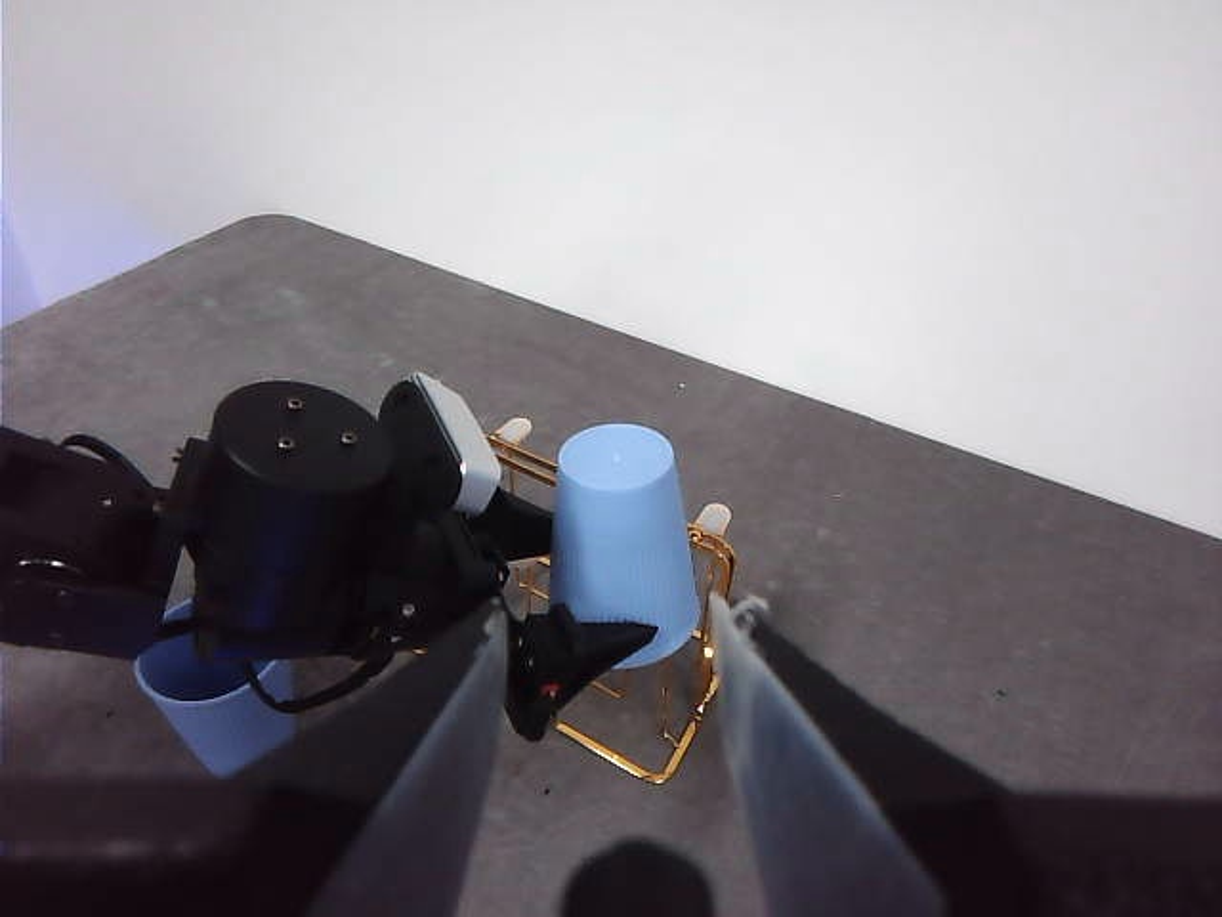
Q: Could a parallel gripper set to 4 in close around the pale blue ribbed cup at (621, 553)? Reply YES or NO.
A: YES
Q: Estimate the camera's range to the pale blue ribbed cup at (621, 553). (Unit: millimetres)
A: around 344 mm
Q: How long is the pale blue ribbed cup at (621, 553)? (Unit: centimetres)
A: around 10.2 cm
